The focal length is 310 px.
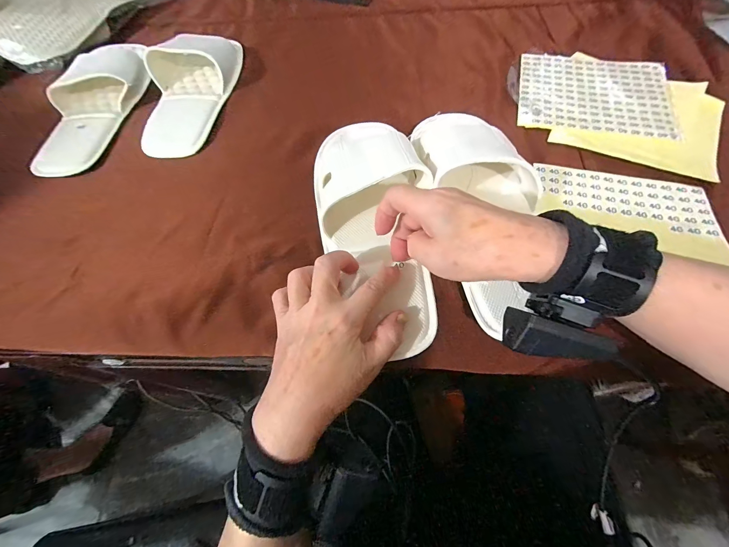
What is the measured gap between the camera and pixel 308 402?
21.1 centimetres

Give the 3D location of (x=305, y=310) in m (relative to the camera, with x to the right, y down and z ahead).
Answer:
(-0.046, 0.030, 0.244)

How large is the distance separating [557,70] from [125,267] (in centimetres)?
60.0

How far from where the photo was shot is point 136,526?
1.675ft

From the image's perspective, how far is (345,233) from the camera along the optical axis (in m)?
0.313

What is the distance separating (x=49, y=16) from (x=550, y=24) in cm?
78.7

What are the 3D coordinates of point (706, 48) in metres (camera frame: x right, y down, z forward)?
(0.475, -0.312, 0.426)

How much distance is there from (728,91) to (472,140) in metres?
0.357

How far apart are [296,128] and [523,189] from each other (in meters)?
0.293

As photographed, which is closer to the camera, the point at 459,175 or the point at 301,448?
the point at 301,448

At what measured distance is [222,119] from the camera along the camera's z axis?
0.429 metres

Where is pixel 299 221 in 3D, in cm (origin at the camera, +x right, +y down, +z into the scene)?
(-7.3, -5.7, 34.3)

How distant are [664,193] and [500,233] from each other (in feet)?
0.891

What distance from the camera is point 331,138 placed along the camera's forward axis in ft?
1.202

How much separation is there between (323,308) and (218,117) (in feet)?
1.172

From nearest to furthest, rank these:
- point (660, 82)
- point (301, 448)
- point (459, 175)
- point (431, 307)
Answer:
point (301, 448)
point (431, 307)
point (459, 175)
point (660, 82)

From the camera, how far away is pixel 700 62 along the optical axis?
0.418 meters

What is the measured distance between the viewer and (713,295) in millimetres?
169

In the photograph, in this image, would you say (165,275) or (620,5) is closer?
(165,275)

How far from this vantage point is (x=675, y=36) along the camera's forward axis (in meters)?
0.442

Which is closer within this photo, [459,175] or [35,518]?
[459,175]

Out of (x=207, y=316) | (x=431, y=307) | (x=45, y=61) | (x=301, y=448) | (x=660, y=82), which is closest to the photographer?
(x=301, y=448)

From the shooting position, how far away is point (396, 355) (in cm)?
25.5
